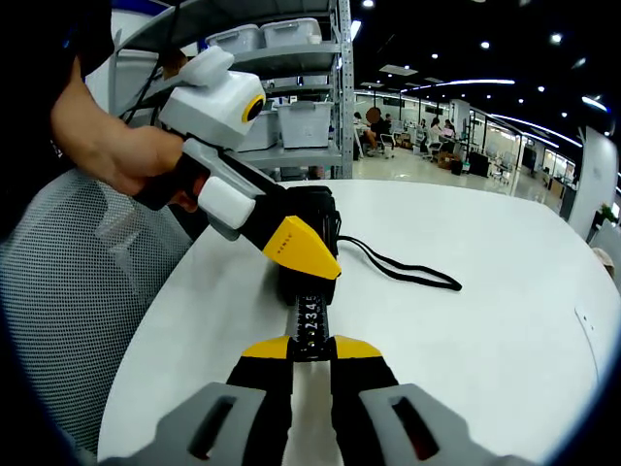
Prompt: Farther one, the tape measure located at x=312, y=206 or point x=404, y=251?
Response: point x=404, y=251

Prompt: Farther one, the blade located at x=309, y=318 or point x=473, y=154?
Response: point x=473, y=154

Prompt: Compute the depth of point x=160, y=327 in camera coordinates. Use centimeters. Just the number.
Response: 14.3

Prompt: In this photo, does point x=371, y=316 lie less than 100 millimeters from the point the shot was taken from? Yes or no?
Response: no

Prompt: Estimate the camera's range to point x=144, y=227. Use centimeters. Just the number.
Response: 20.1

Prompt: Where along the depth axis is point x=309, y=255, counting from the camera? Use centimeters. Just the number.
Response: 13.6

